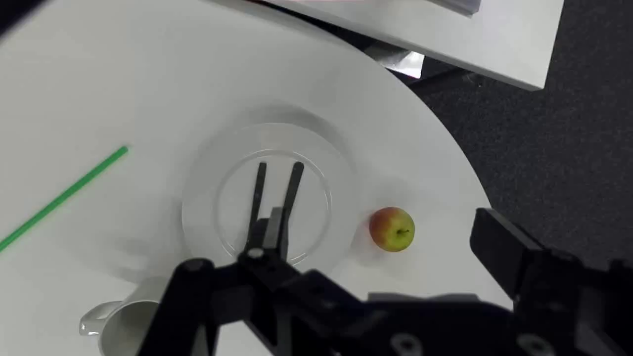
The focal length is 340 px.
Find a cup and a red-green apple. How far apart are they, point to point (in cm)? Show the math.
Cup: pixel (127, 327), depth ≈ 41.3 cm
Red-green apple: pixel (392, 229), depth ≈ 49.9 cm
Gap across the image ≈ 36.0 cm
Depth gap = 49.9 - 41.3 = 8.6 cm
Distance = √(gap across the image² + depth gap²) = √(36.0² + 8.6²) = 37.0 cm
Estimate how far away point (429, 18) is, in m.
0.539
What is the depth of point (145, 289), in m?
0.411
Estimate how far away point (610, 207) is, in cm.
171.3
